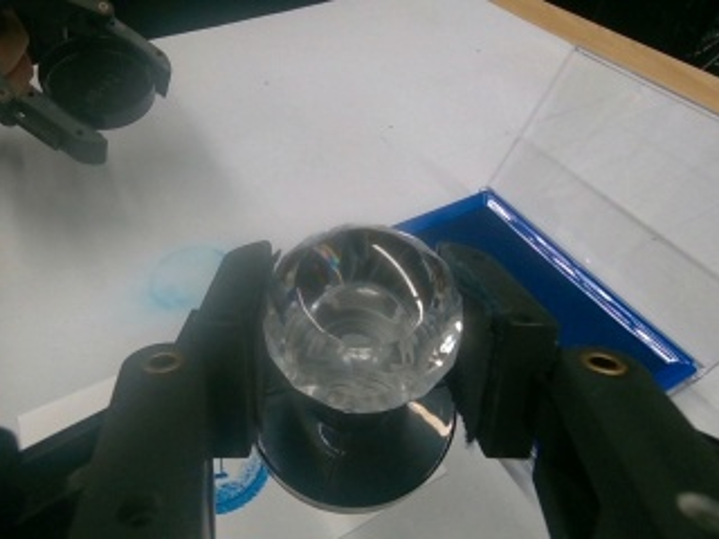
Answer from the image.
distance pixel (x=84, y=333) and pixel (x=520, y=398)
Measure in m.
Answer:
It comes to 0.216m.
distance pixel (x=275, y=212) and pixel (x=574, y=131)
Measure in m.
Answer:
It comes to 0.225m.
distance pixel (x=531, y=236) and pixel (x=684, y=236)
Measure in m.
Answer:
It comes to 0.100m.
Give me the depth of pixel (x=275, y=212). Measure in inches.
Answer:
The camera is 11.4in from pixel (x=275, y=212).
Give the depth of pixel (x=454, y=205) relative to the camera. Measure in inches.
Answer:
Estimated at 11.0in.
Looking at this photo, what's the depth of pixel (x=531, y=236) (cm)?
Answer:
Around 26.4cm.
